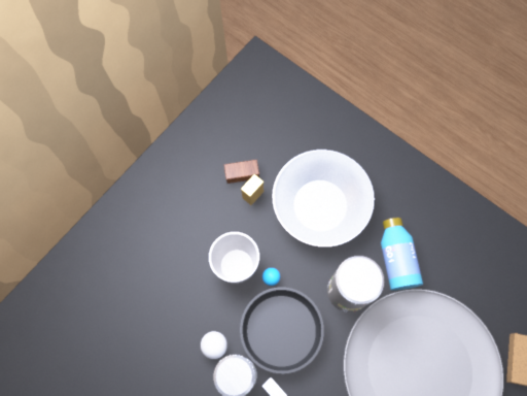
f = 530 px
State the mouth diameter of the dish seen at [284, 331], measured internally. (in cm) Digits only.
11.8
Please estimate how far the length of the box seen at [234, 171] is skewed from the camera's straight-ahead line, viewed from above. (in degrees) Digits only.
82
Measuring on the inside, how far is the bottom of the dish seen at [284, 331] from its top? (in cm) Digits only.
2.7
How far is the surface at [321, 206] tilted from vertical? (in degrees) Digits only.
90
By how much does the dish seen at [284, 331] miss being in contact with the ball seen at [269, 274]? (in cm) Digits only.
0.8
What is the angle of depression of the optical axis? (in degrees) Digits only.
72
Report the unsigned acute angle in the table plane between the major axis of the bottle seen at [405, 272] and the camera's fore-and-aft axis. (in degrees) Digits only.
7
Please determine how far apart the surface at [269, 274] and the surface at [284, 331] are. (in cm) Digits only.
9.0
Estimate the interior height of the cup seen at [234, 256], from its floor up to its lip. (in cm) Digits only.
7.0
